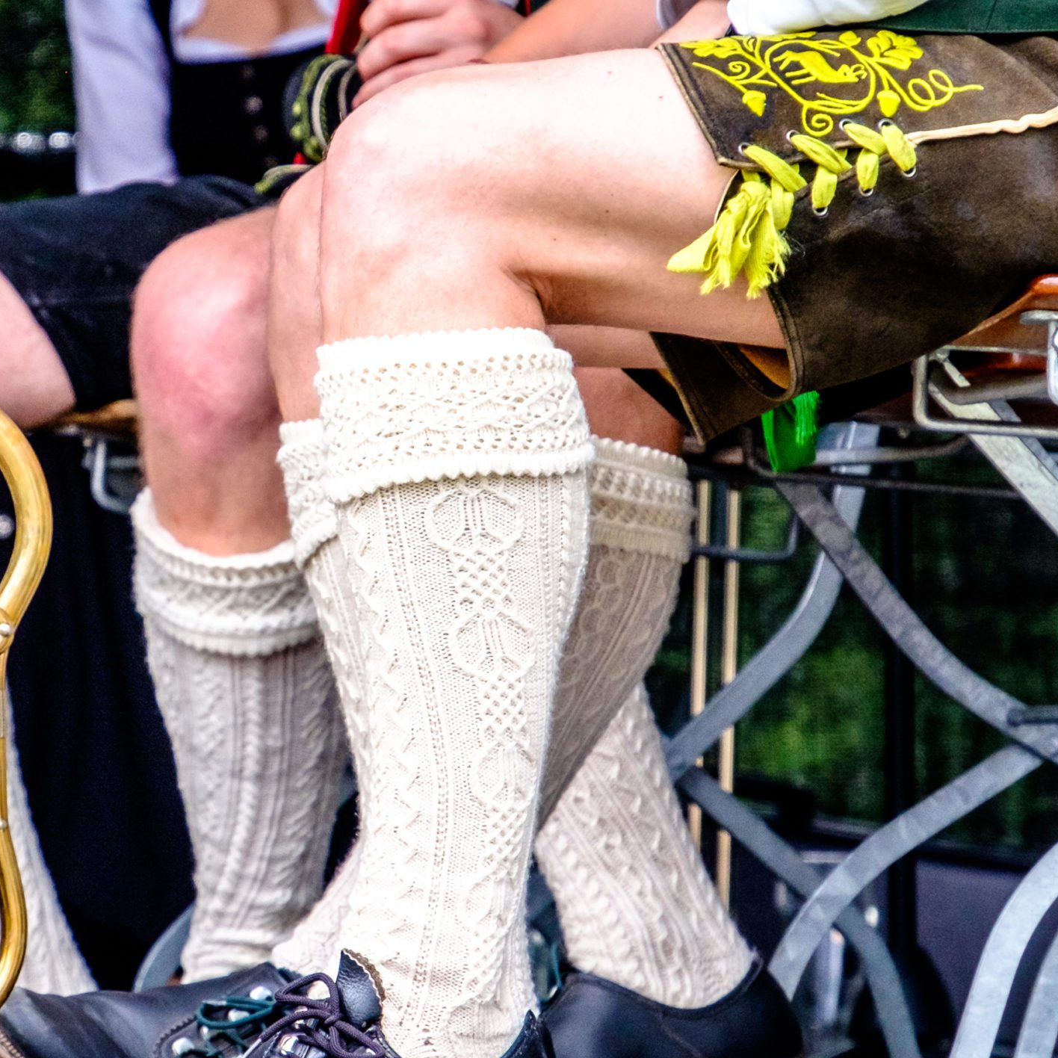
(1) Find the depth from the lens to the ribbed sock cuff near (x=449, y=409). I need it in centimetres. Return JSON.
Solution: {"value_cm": 182.4}
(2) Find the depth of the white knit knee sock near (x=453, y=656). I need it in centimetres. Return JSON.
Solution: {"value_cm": 183.8}
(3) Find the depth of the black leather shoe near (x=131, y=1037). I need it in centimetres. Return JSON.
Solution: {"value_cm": 215.8}
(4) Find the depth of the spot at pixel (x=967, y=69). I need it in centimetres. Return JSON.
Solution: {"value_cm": 182.3}
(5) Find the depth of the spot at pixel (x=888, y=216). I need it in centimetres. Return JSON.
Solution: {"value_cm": 180.0}
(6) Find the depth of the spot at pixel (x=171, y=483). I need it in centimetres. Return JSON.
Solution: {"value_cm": 230.4}
